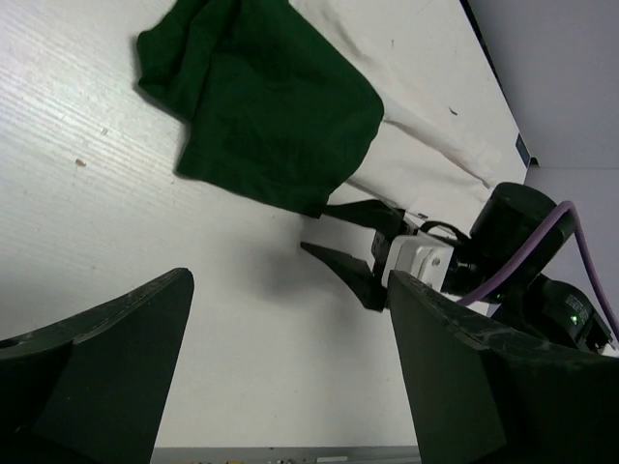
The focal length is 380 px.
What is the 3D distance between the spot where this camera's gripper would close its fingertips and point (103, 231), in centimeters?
20.6

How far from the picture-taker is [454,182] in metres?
0.655

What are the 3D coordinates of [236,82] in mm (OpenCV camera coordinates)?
(-57, -133, 330)

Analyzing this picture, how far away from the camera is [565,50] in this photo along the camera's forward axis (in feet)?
2.115

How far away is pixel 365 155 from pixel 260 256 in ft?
0.543

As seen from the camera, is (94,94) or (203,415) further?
(203,415)

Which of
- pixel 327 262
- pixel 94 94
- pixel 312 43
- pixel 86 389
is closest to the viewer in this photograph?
pixel 86 389

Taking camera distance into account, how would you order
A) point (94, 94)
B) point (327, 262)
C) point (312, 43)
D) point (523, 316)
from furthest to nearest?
point (327, 262) → point (312, 43) → point (523, 316) → point (94, 94)

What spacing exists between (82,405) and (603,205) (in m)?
1.055

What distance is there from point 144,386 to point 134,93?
0.255 meters

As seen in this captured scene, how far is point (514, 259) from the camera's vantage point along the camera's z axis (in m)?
0.310

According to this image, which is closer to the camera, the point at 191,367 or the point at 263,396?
the point at 191,367

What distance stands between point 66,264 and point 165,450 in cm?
20.2

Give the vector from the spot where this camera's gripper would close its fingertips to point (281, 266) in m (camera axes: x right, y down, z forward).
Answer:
(-0.017, 0.017, 0.271)

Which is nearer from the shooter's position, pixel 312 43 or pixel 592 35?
pixel 312 43

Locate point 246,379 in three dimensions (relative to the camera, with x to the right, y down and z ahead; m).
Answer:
(-0.060, 0.155, 0.407)

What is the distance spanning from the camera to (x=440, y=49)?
577 mm

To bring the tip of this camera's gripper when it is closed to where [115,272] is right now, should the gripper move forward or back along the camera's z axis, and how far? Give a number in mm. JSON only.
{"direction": "forward", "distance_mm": 152}

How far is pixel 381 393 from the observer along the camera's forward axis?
59.6 cm

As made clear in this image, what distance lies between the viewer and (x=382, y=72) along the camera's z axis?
19.08 inches

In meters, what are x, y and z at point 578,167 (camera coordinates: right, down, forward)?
(0.664, -0.163, 0.901)

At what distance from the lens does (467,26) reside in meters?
0.623

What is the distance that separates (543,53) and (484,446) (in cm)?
79.9

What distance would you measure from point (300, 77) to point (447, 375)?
331mm

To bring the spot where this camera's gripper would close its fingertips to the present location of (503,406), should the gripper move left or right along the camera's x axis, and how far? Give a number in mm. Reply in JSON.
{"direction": "right", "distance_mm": 39}

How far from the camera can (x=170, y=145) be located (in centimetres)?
31.8

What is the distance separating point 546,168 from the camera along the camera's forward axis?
950mm
